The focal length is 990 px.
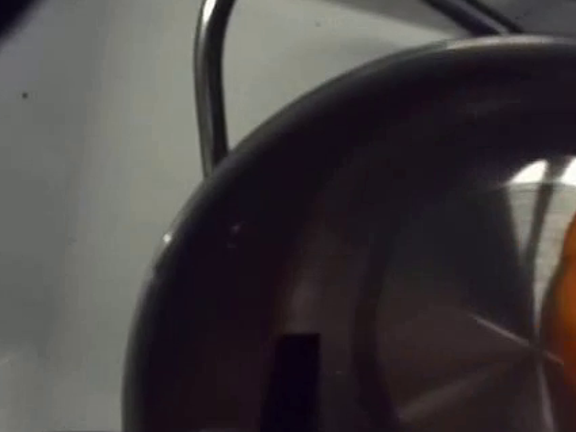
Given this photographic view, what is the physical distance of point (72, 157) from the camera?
0.806 ft

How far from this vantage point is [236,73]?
0.228 meters

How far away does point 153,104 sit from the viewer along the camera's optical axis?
23.7 centimetres

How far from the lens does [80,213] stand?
0.810ft

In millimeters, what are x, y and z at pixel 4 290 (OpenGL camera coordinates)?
(-70, -19, -257)

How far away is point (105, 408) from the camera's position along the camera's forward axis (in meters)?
0.251

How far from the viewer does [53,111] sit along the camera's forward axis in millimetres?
245

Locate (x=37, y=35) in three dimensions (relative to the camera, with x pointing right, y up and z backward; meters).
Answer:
(-0.058, 0.042, -0.244)

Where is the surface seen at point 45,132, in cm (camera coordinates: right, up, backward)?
(-5.7, 2.0, -24.7)

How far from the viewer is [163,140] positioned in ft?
0.778

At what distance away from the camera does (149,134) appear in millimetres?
238

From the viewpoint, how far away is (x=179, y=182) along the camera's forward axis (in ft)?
0.781
